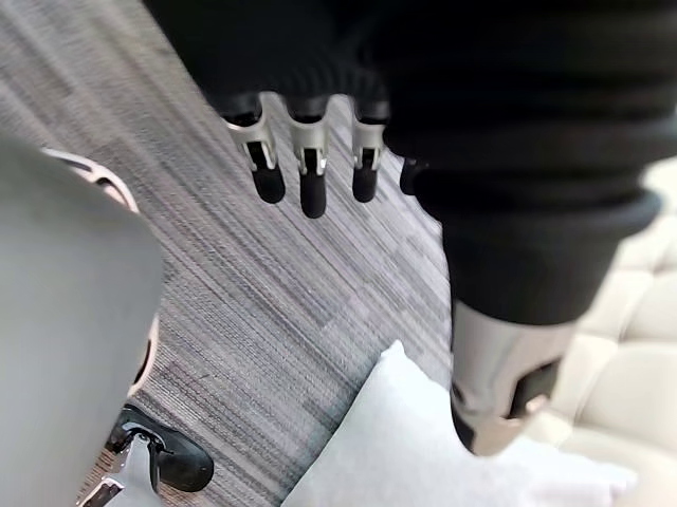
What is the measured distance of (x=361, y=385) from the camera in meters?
0.631

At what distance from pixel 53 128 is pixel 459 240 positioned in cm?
62.2

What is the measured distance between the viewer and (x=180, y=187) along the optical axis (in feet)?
1.713

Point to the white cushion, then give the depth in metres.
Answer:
(402, 449), 0.500 metres

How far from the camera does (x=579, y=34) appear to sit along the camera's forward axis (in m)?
0.037

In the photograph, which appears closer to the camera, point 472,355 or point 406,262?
point 472,355

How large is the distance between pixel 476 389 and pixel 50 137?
0.626 meters

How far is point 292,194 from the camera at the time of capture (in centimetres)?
60.9

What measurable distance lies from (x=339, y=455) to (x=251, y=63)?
61.7 centimetres

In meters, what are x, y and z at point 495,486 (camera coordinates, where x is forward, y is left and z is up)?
(0.422, -0.194, -0.296)

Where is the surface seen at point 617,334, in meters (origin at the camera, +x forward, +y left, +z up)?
(0.658, -0.551, -0.148)

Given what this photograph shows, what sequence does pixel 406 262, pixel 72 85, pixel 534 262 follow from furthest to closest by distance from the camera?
pixel 406 262
pixel 72 85
pixel 534 262

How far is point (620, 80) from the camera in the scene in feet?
0.131

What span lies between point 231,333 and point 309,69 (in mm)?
537

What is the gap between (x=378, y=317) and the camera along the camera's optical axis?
0.664 meters

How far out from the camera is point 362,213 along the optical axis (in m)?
0.674

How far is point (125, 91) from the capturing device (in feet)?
1.630

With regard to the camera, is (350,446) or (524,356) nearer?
(524,356)
